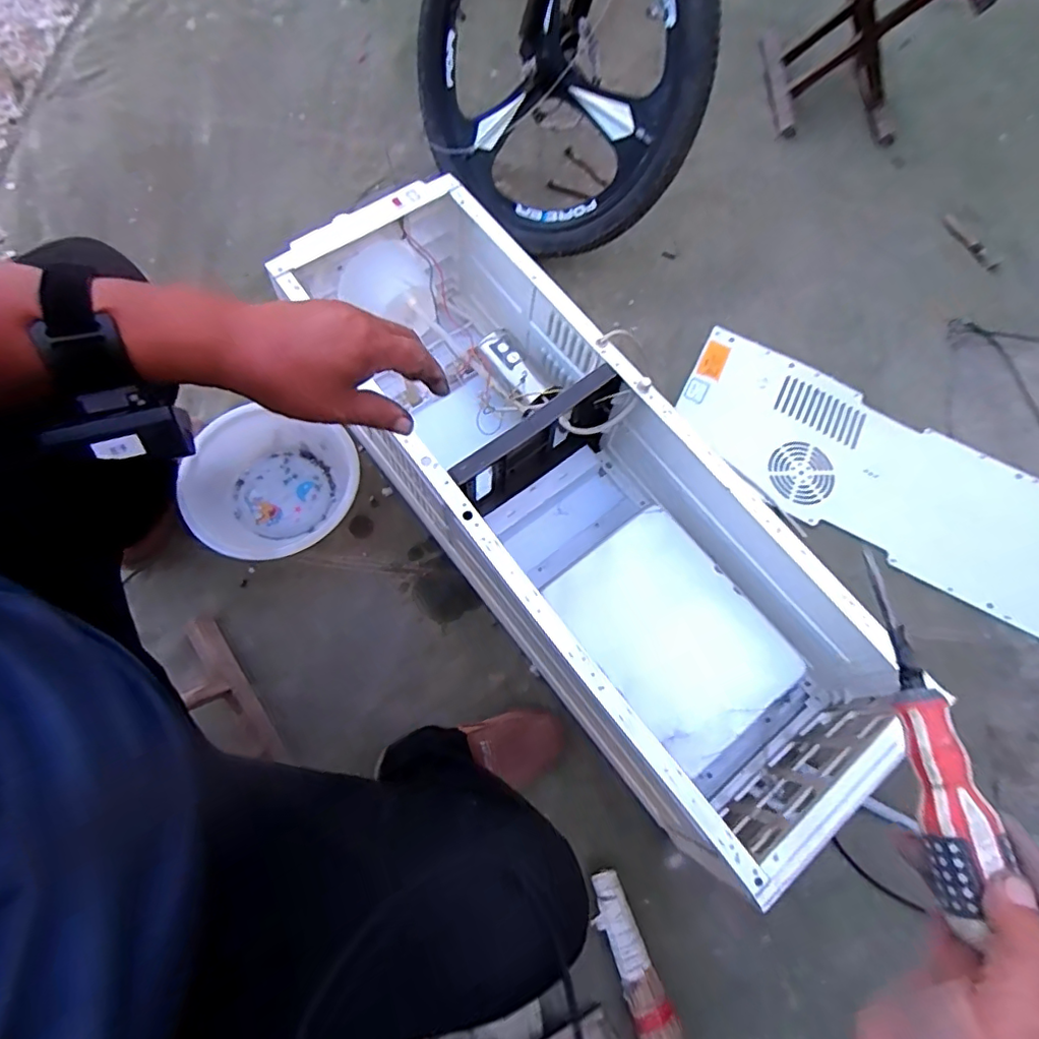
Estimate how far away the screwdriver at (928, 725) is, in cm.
29.3
